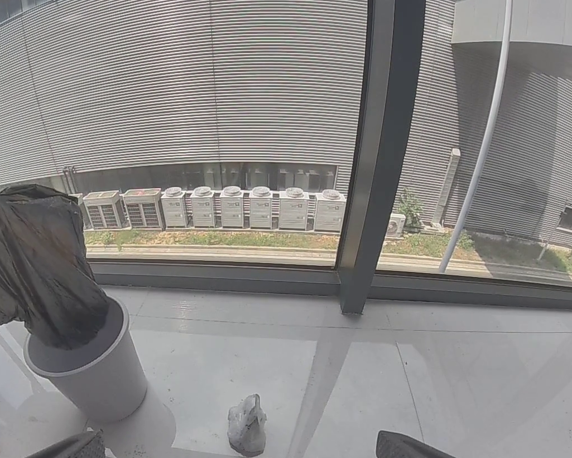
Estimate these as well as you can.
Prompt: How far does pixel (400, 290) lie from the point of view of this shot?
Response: Around 94.5 cm.

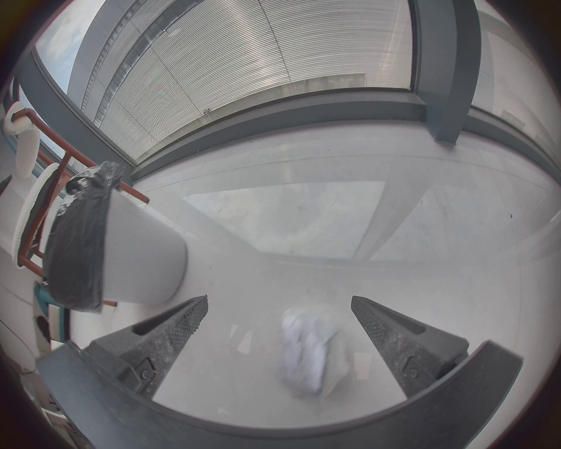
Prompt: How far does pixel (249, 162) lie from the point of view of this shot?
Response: Around 35.0 cm.

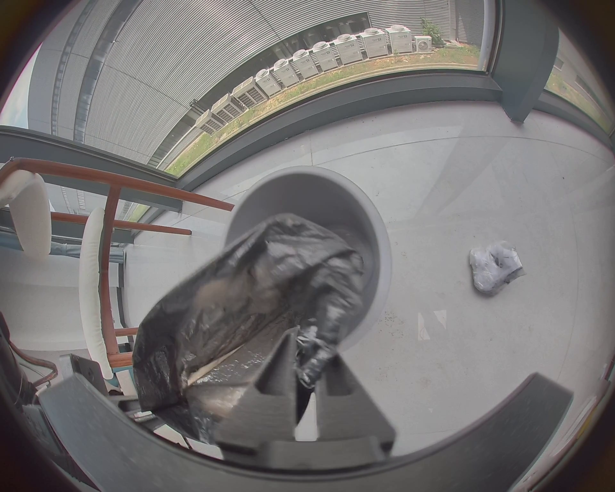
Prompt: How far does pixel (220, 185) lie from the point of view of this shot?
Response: Around 62.7 cm.

